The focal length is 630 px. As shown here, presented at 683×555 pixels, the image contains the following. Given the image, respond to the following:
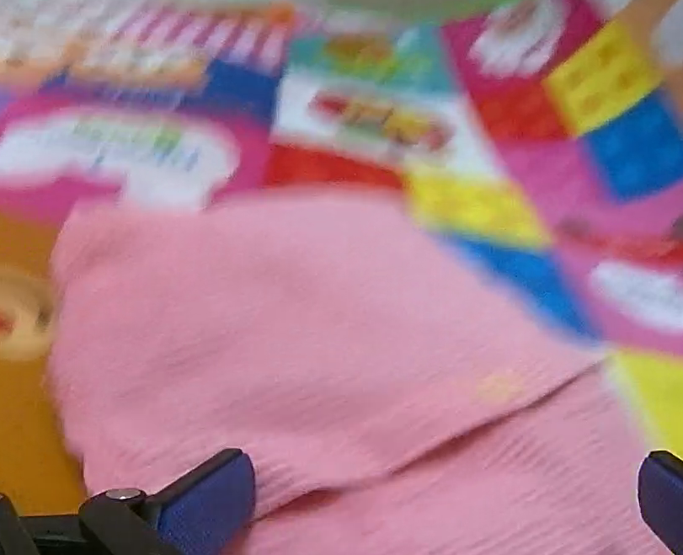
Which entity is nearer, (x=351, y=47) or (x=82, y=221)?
(x=82, y=221)

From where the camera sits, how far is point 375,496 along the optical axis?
0.166 meters

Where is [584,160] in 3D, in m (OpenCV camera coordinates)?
(0.222, -0.111, 0.544)

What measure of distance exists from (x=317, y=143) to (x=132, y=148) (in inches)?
5.77

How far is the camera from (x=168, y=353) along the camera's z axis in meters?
0.182

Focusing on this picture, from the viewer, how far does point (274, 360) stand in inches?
7.41

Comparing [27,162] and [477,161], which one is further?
[477,161]

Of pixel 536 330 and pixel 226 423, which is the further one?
pixel 536 330

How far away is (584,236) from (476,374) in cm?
28.8

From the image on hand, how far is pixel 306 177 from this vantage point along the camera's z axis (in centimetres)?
40.1

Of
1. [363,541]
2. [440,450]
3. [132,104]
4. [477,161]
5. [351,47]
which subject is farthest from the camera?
[351,47]

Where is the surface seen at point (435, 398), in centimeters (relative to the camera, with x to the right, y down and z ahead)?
(2.9, 3.8, 19.0)

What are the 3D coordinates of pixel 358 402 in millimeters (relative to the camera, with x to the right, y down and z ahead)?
(5, 37, 186)

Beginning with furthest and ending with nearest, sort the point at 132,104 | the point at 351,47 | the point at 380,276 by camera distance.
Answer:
the point at 351,47
the point at 132,104
the point at 380,276

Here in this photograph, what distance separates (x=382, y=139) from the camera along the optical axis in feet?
1.667

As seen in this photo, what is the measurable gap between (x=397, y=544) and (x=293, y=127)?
14.76 inches

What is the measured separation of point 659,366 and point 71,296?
0.986ft

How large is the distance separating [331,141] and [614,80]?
0.974 ft

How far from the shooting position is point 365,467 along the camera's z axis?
0.171 metres

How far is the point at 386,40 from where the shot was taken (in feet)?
2.584

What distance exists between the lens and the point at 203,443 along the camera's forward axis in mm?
164

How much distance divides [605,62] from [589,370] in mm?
461

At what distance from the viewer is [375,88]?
0.639 meters
